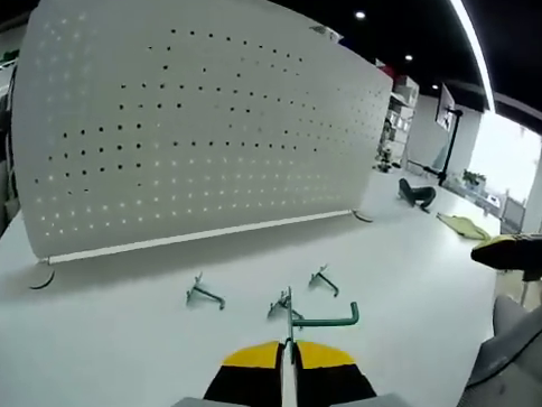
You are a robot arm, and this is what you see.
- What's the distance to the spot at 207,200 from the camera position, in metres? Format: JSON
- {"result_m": 0.360}
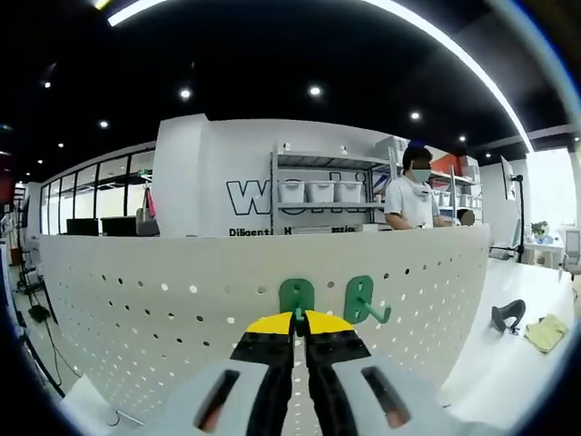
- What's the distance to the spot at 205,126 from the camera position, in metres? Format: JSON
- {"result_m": 2.233}
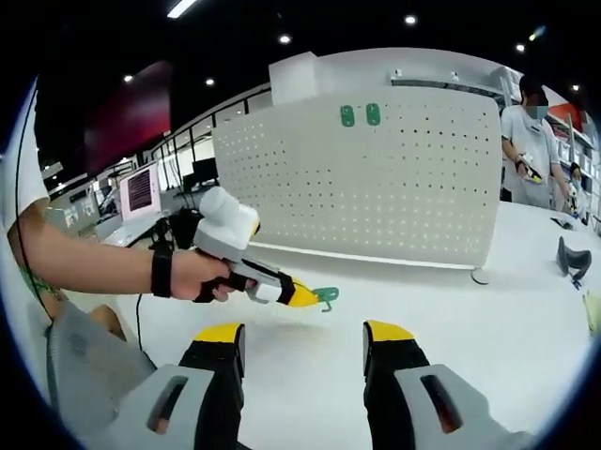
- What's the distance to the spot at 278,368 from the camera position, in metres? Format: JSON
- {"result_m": 0.220}
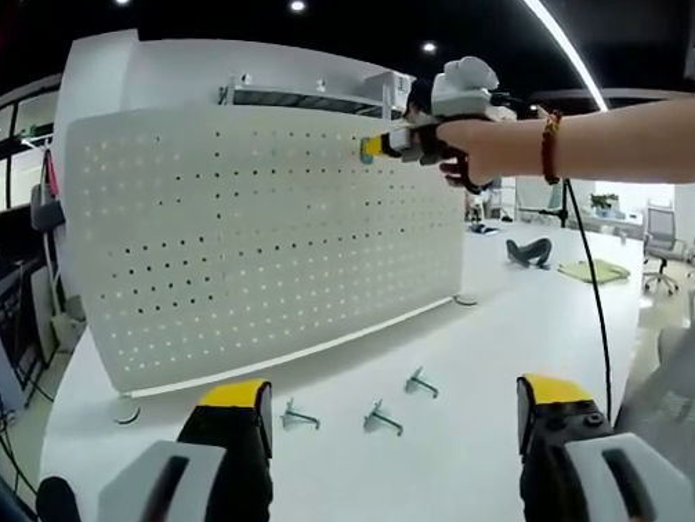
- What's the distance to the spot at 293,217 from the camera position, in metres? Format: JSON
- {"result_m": 0.402}
